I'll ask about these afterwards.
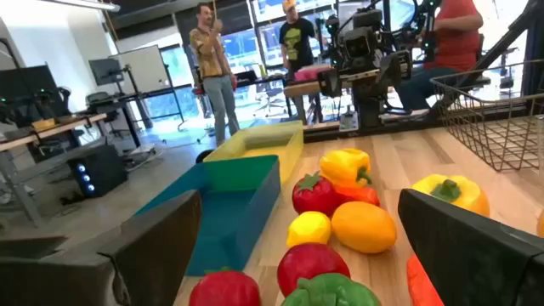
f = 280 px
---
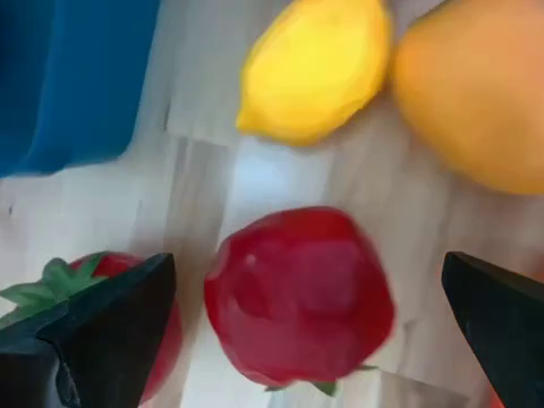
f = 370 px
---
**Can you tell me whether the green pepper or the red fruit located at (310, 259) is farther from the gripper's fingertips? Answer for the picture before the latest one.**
the red fruit

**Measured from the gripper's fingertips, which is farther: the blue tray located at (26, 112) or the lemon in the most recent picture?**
the blue tray

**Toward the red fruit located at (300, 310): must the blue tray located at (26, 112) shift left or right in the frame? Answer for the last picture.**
right

